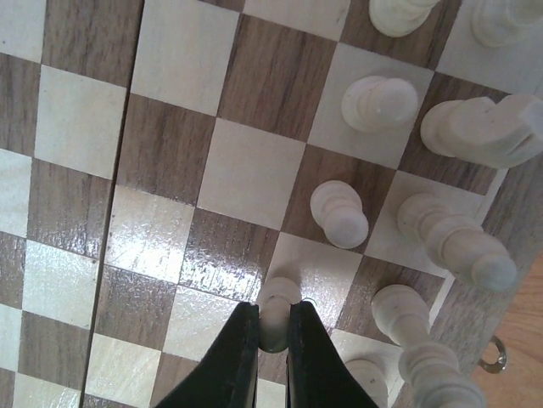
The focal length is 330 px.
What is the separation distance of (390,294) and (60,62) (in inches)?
5.10

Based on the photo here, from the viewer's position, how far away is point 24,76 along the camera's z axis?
10.5 centimetres

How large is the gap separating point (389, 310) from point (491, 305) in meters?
0.040

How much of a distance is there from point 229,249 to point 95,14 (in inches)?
3.30

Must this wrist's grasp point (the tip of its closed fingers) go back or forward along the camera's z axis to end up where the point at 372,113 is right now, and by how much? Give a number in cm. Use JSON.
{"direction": "back", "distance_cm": 1.7}

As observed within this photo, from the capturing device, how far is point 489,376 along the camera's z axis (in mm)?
151

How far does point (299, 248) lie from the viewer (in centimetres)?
11.4

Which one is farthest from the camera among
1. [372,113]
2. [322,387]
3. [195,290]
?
[195,290]

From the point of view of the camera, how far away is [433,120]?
3.74 inches

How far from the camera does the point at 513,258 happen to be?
0.362 ft

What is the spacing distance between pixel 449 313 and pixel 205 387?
0.099m

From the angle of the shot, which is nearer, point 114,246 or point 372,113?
point 372,113

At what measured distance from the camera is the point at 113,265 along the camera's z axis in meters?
0.120

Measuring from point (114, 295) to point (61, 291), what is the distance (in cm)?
2.1

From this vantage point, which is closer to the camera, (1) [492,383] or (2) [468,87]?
(2) [468,87]

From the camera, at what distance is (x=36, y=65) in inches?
4.08

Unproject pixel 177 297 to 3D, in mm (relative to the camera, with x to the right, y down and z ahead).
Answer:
(-35, 35, 122)

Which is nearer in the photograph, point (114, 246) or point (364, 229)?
point (364, 229)

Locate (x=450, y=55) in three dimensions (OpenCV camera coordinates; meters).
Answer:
(0.052, -0.043, 0.096)

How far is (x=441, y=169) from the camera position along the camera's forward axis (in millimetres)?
104

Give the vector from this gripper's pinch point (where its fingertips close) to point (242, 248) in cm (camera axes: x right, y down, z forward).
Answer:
(-1.1, -1.8, 2.0)

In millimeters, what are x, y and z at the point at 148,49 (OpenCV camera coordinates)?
(-37, -47, 100)

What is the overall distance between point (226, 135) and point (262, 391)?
0.100 m

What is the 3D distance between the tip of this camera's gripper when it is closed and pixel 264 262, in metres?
0.025

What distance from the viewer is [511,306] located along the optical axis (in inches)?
5.57

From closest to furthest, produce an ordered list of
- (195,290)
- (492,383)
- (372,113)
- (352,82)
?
(372,113) → (352,82) → (195,290) → (492,383)

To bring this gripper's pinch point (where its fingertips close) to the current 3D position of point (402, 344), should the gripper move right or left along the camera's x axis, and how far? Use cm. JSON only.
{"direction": "right", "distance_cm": 3.8}
